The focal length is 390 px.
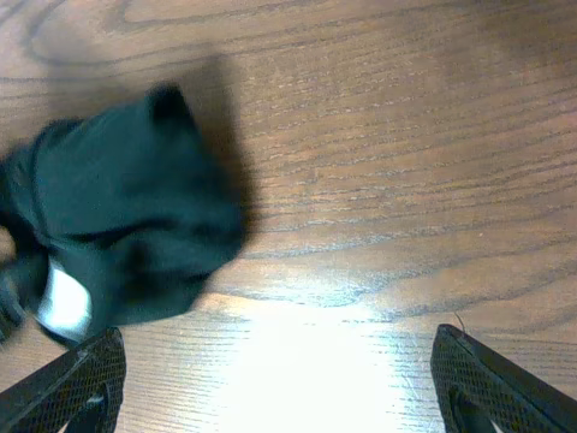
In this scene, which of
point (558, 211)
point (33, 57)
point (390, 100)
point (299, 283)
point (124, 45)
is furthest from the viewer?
point (33, 57)

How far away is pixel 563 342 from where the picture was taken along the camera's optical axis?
21.9 centimetres

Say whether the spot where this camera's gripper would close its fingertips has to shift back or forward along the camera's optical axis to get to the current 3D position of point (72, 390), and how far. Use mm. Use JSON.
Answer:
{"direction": "back", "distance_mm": 24}

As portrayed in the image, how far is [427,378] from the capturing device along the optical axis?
246 mm

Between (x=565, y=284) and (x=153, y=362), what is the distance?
0.973 feet

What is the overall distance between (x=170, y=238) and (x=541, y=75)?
0.247m

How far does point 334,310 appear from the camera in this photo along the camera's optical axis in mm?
264

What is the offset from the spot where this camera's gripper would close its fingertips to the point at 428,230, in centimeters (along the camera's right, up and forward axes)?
(8.9, 2.6, 14.6)

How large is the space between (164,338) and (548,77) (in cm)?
31.7

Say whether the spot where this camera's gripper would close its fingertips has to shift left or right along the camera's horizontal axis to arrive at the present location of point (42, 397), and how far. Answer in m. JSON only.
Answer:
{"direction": "left", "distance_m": 0.037}

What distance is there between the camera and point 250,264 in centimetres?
28.4

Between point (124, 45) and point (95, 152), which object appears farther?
point (124, 45)

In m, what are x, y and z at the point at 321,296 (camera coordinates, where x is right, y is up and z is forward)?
(0.022, -0.054, 0.267)

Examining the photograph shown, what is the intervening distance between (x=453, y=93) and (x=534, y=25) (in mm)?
52

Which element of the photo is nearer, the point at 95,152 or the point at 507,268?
the point at 507,268

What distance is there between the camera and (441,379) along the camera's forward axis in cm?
9.0

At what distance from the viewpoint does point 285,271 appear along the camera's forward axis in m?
0.275

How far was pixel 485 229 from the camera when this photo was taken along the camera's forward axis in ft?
0.754

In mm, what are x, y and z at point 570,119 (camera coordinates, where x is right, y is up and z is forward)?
(151, 52, 213)

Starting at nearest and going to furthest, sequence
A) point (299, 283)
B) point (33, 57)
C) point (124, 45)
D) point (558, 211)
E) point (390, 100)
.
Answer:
point (558, 211) < point (390, 100) < point (299, 283) < point (124, 45) < point (33, 57)

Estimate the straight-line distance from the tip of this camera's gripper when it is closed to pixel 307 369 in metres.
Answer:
0.194

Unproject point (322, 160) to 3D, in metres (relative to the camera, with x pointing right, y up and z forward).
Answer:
(0.023, 0.037, 0.262)

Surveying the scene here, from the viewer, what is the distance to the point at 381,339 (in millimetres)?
254

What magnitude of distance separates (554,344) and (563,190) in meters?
0.086

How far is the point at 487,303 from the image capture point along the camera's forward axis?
0.232 m

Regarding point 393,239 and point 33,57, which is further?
point 33,57

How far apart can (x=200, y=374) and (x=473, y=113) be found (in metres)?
0.267
